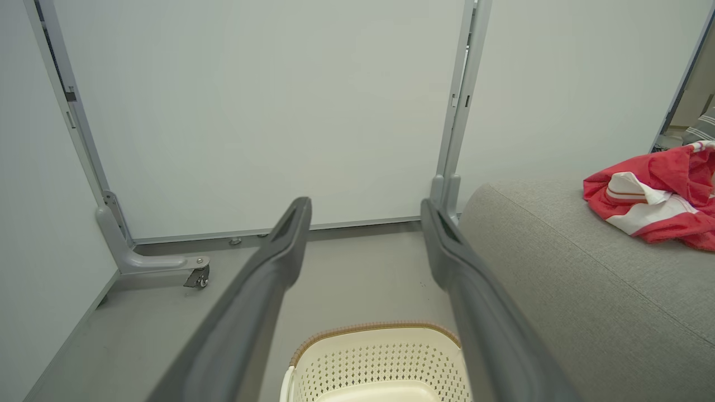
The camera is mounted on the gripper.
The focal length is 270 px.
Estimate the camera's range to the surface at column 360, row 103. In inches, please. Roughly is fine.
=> 31 inches
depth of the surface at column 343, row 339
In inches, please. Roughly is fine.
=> 19 inches
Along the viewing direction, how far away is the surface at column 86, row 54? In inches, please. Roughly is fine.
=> 23 inches
